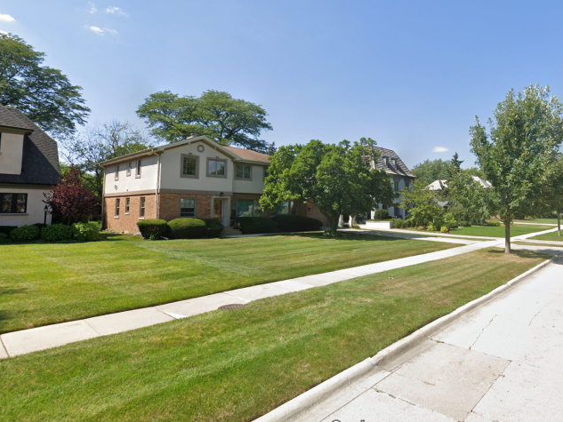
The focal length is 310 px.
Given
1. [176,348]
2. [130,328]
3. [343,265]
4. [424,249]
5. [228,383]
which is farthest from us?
[424,249]

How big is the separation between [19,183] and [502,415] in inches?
921

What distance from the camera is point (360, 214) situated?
22761mm

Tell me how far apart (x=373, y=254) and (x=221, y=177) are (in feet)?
41.8

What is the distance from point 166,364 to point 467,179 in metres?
16.4

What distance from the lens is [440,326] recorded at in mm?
6047

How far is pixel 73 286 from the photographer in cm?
747

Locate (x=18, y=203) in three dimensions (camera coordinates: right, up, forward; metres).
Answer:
(-15.87, 0.43, 18.23)

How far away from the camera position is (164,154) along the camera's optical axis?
784 inches

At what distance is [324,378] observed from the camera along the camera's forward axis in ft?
12.8

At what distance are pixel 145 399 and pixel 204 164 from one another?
1978cm

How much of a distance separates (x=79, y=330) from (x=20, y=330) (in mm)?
934

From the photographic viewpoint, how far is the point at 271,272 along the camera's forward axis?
9971 mm

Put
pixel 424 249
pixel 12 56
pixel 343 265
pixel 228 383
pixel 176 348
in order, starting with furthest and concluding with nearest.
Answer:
pixel 12 56 > pixel 424 249 > pixel 343 265 > pixel 176 348 > pixel 228 383

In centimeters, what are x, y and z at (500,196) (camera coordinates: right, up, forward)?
(1031, 67, 1504)

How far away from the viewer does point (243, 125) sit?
4431 centimetres

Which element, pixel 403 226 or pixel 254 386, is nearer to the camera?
pixel 254 386

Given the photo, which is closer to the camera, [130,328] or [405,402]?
[405,402]

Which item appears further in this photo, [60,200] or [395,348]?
[60,200]

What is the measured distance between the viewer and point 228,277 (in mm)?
9009

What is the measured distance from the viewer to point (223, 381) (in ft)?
11.9

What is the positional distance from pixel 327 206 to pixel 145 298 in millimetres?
15727

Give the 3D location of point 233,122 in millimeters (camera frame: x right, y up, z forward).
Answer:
(-6819, 12548, 43675)
